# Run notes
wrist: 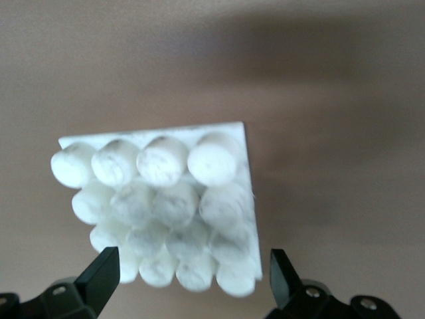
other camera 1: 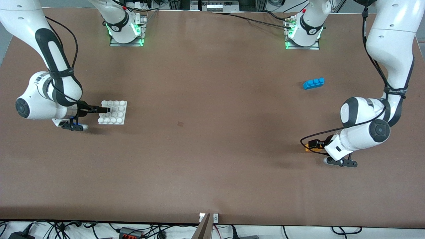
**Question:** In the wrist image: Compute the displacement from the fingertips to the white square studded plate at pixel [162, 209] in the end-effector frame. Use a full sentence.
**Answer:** Head 0.021 m to the left, 0.029 m up and 0.000 m forward.

